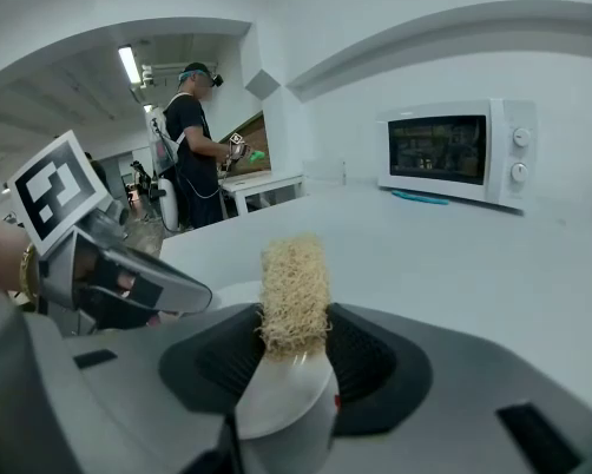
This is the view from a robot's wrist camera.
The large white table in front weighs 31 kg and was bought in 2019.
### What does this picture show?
A gripper holds a block of dry noodles over a white table with a microwave on it, while a person works at another table in the background.

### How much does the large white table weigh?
31 kg

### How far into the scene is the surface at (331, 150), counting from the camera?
122.7 cm.

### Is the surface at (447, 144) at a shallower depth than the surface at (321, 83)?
Yes.

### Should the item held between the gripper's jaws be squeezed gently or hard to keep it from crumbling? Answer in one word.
Gently

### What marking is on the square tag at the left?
It has a blocky black and white pattern.

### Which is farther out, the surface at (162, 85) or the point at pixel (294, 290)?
The surface at (162, 85).

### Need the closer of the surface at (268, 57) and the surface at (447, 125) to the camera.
The surface at (447, 125).

